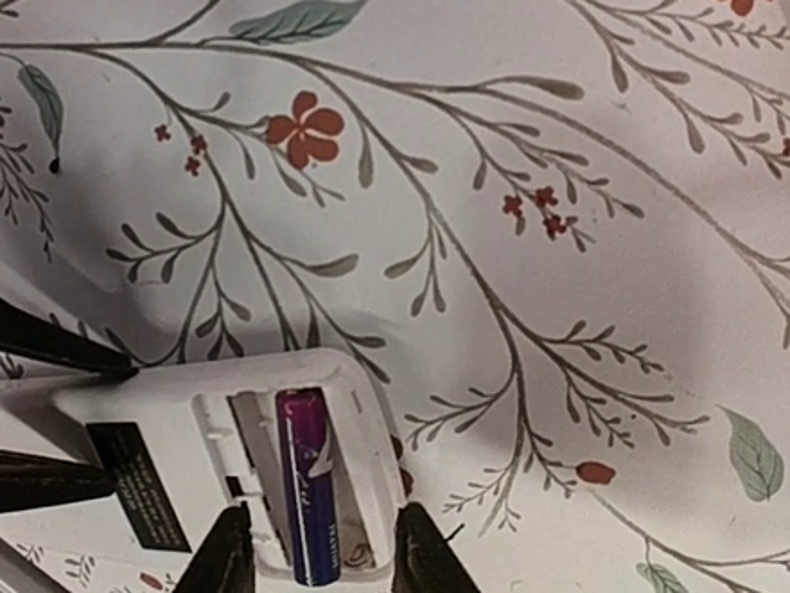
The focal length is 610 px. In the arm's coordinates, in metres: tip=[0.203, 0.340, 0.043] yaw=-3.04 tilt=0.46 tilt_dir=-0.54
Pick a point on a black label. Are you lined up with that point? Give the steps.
Black label: at (121, 444)
Where the gripper would land: (365, 460)
Error right in the picture ≈ -0.056 m
Error up in the picture ≈ -0.005 m (measured in the arm's xy plane; from this camera angle, the point appears above the landing spot)
Picture right, in the arm's axes = (cos(yaw), sin(yaw)) = (cos(-3.04), sin(-3.04)) = (-0.995, -0.101)
Picture up, in the arm's axes = (-sin(yaw), cos(yaw)) = (0.101, -0.995)
Move = error right · picture right + error up · picture up = -0.056 · (-0.995, -0.101) + (-0.005) · (0.101, -0.995) = (0.055, 0.011) m
Target = tip + move = (0.203, 0.340) + (0.055, 0.011) = (0.258, 0.351) m
Length of the move = √(0.055² + 0.011²) = 0.056 m
Lined up (within 0.02 m)? 0.056 ≥ 0.02, so no
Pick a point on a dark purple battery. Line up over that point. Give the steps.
Dark purple battery: at (304, 424)
Where the gripper would land: (365, 460)
Error right in the picture ≈ -0.010 m
Error up in the picture ≈ 0.009 m
Picture right, in the arm's axes = (cos(yaw), sin(yaw)) = (cos(-3.04), sin(-3.04)) = (-0.995, -0.101)
Picture up, in the arm's axes = (-sin(yaw), cos(yaw)) = (0.101, -0.995)
Move = error right · picture right + error up · picture up = -0.010 · (-0.995, -0.101) + 0.009 · (0.101, -0.995) = (0.011, -0.008) m
Target = tip + move = (0.203, 0.340) + (0.011, -0.008) = (0.214, 0.332) m
Length of the move = √(0.011² + (-0.008)²) = 0.014 m
Already lined up (within 0.02 m)? 0.014 < 0.02, so yes
